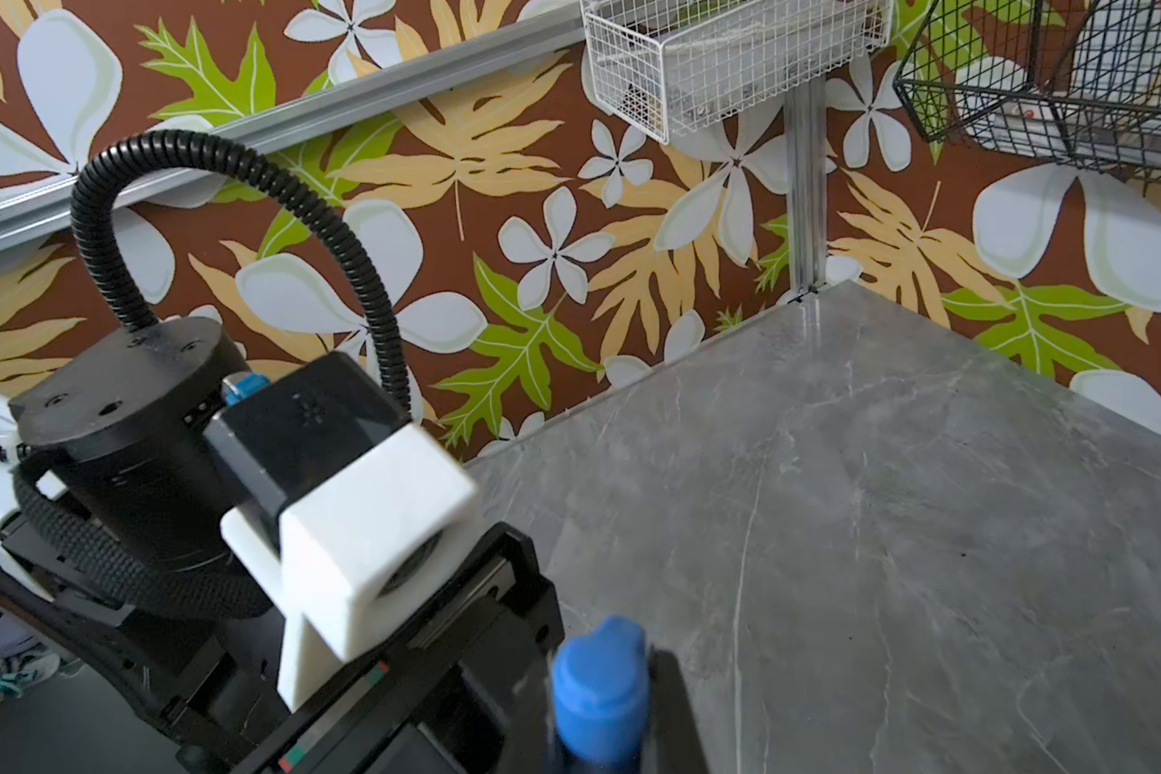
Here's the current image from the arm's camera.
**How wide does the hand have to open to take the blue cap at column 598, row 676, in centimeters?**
1.3cm

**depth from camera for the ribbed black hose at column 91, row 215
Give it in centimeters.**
15.9cm

